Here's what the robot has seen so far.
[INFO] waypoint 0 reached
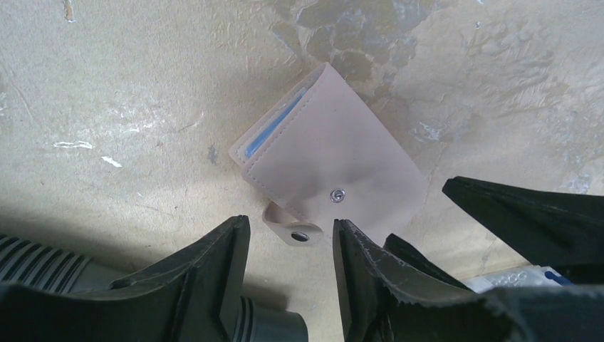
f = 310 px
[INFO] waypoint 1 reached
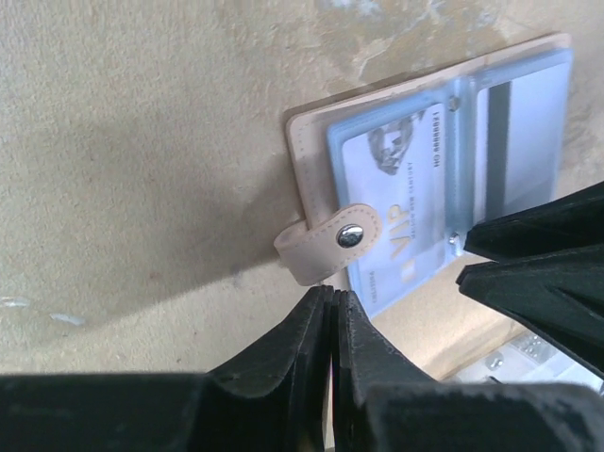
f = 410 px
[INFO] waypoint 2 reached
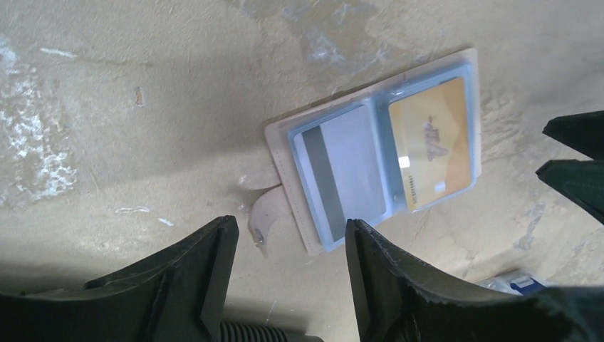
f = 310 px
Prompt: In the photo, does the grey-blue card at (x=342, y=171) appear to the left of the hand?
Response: no

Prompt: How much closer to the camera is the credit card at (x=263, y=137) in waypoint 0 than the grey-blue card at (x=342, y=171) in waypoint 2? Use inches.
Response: 1.7 inches

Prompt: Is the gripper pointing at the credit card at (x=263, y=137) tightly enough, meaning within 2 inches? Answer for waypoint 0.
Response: yes

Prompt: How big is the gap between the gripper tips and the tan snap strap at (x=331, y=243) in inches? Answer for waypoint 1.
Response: 0.8 inches

